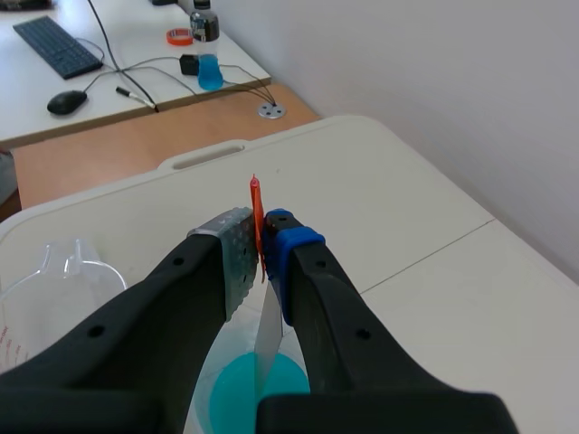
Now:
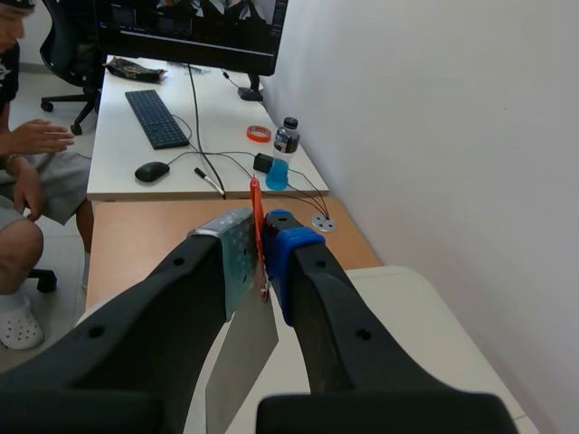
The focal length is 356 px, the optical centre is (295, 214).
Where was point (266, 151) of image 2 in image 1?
[190, 50]
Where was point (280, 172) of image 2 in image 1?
[210, 68]
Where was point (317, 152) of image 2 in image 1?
[249, 40]
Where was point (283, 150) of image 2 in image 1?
[204, 39]
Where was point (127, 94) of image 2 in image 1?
[15, 28]
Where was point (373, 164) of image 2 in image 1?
[306, 28]
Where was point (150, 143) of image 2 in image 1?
[58, 73]
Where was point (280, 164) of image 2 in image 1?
[208, 59]
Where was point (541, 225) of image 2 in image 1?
[489, 22]
